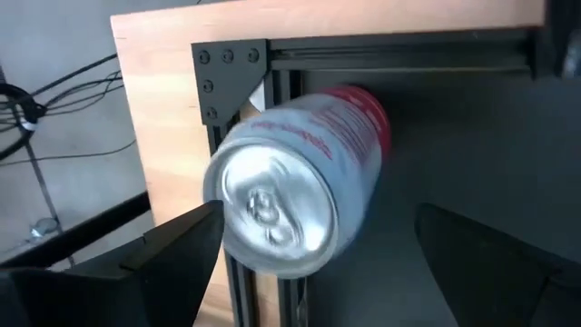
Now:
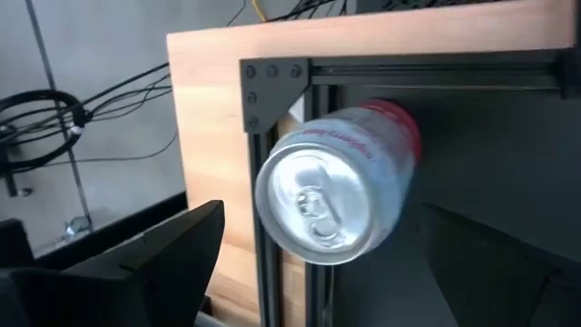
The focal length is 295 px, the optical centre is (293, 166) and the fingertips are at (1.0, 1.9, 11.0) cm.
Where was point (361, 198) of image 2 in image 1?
[317, 200]
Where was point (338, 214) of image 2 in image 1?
[293, 218]
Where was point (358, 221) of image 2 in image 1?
[315, 225]
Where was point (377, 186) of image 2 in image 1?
[335, 186]
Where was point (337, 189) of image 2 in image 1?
[290, 190]
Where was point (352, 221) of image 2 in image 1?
[309, 225]
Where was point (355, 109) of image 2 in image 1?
[317, 96]
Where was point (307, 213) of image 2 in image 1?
[259, 217]
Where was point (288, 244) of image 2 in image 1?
[242, 251]
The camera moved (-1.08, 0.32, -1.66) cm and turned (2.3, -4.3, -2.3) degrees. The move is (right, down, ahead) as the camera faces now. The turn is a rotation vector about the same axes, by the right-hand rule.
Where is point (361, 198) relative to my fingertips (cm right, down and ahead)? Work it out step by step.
Match in image 1: (317, 200)
Lens distortion: small
Corrected for the turn = (317, 200) rotated by (-2.3, 4.3, 2.3) degrees = (338, 214)
Disparity in x = 338 - 361 = -23 px
Pixels from centre = 338 - 293 = 45 px
Depth = (focal length · move right - pixels from centre · move ahead) / disparity = (295 · (-1.08) - 45 · (-1.66)) / (-23) = (-318.6 - (-74.7)) / (-23) = -243.9 / (-23) = 10.6 cm
Right of the camera = (x - centre x) · depth / focal length = (361 - 293) · 10.6 / 295 = 2.4 cm
Down from the camera = (y - centre y) · depth / focal length = (198 - 166) · 10.6 / 295 = 1.1 cm
Offset = (right, down, depth) - fingertips = (2.4, 1.1, 10.6) - (1.0, 1.9, 11.0) = (1.4, -0.8, -0.4) cm
If I closed now, would that point be between the fingertips? yes
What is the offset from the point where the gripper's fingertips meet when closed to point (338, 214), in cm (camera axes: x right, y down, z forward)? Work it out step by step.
Match in image 1: (293, 218)
Lens distortion: small
Corrected for the turn = (293, 218) rotated by (-2.3, 4.3, 2.3) degrees = (313, 231)
Disparity in x = 313 - 338 = -25 px
Pixels from centre = 313 - 293 = 20 px
Depth = (focal length · move right - pixels from centre · move ahead) / disparity = (295 · (-1.08) - 20 · (-1.66)) / (-25) = (-318.6 - (-33.2)) / (-25) = -285.4 / (-25) = 11.4 cm
Right of the camera = (x - centre x) · depth / focal length = (338 - 293) · 11.4 / 295 = 1.7 cm
Down from the camera = (y - centre y) · depth / focal length = (214 - 166) · 11.4 / 295 = 1.9 cm
Offset = (right, down, depth) - fingertips = (1.7, 1.9, 11.4) - (1.0, 1.9, 11.0) = (0.7, 0.0, 0.4) cm
If I closed now, would that point be between the fingertips? yes
